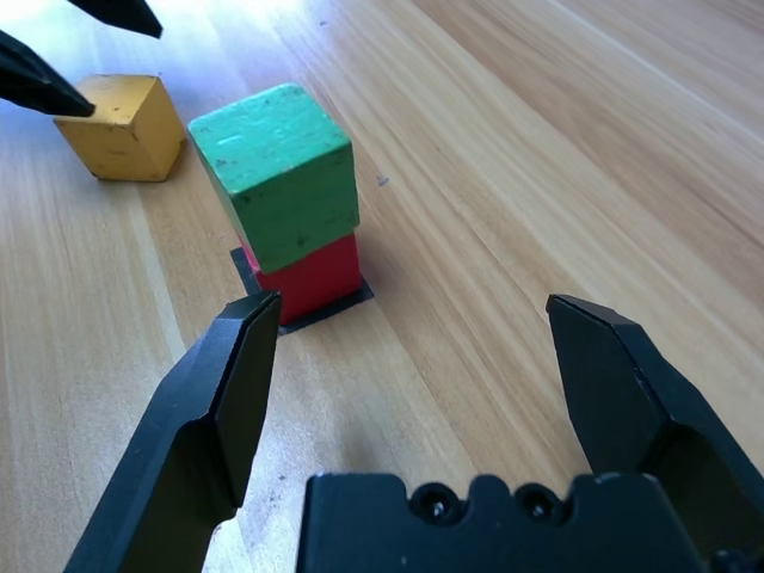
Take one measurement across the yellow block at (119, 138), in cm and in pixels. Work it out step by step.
Physical size ≈ 5.2 cm
Edges: (119, 75), (119, 179)
Size in pixels = 179 − 75 = 104 px
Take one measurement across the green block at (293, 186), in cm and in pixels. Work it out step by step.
Physical size ≈ 5.5 cm
Edges: (250, 97), (322, 246)
Size in pixels = √((322 − 250)² + (246 − 97)²) = 165 px
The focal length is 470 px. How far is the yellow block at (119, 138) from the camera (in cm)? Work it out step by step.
Distance = focal length × physical size / size in pixels = 470 × 5.2 / 104 = 23.5 cm
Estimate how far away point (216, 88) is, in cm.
29.5
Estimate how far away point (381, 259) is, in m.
0.215
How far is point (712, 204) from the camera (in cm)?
22.5
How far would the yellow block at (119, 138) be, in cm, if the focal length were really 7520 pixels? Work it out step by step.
Distance = focal length × physical size / size in pixels = 7520 × 5.2 / 104 = 376.0 cm
